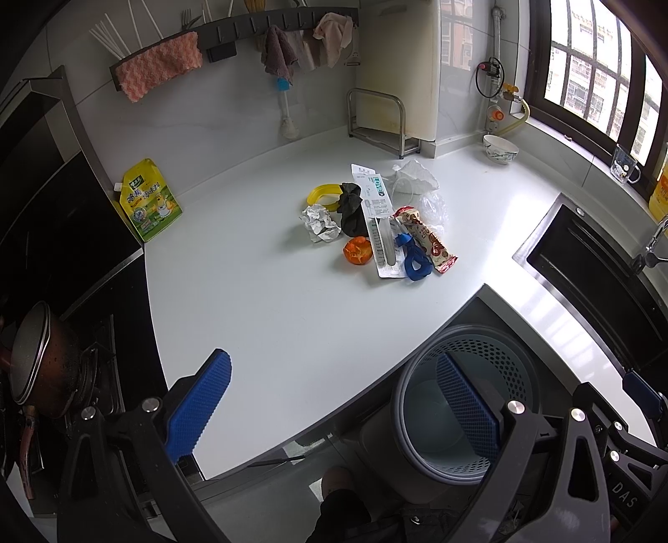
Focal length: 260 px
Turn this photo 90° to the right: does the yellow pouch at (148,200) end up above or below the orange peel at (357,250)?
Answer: above
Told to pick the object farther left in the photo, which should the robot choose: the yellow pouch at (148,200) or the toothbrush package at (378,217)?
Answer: the yellow pouch
